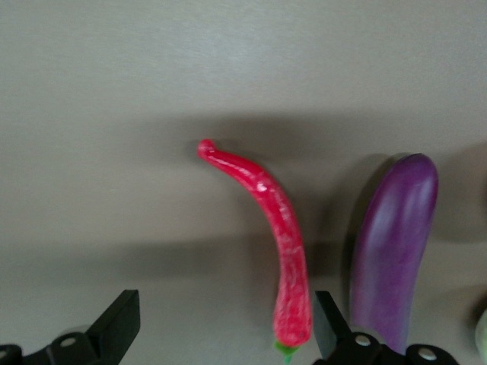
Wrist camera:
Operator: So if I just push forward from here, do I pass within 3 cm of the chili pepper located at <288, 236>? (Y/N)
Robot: N
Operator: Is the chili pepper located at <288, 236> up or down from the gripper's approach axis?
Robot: up
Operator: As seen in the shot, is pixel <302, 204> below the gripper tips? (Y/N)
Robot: N
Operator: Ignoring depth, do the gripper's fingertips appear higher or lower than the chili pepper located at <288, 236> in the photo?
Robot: lower
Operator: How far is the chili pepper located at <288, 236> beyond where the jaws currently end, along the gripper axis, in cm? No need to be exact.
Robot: 3 cm
